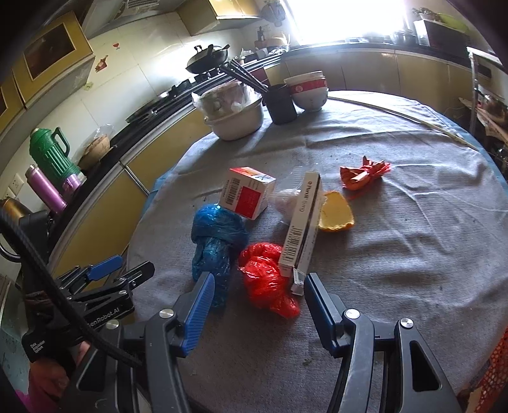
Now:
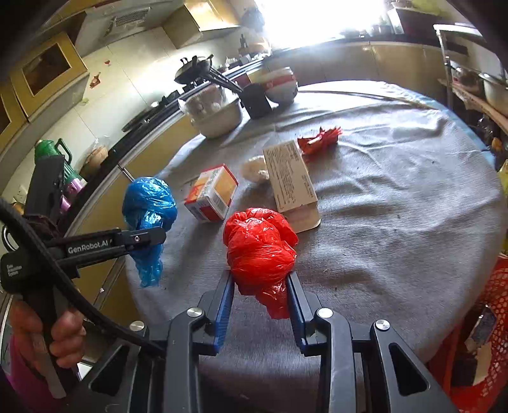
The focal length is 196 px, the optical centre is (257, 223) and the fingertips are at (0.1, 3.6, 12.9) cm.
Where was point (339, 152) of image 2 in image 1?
[385, 192]
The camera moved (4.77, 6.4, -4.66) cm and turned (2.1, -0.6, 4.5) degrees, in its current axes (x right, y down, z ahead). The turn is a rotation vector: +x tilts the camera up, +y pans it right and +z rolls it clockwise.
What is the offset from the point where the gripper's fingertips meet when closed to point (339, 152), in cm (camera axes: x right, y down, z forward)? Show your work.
Same point in image 1: (385, 192)
Lens distortion: too large to triangulate
Depth by eye ≈ 27.4 cm
Right of the camera ≈ 12.9 cm
Down from the camera ≈ -11.3 cm
Offset = (right, down, depth) - fingertips = (12.9, -11.3, 27.4) - (0.1, 3.6, 12.9) = (12.8, -14.9, 14.5) cm
Between the fingers? no
